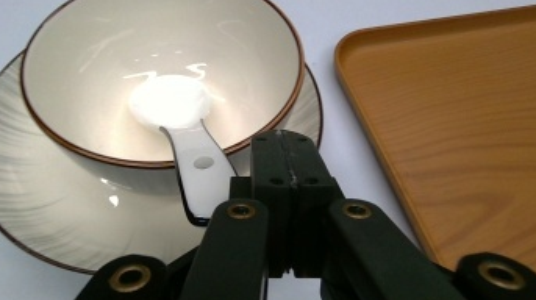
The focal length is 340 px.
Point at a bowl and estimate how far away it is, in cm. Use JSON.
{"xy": [188, 25], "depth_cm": 17.9}
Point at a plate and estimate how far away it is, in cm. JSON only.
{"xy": [82, 214], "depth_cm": 16.8}
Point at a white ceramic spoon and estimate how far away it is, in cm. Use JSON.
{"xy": [197, 153], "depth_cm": 11.9}
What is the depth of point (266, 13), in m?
0.160
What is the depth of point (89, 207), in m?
0.171
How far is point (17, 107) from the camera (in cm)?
19.1
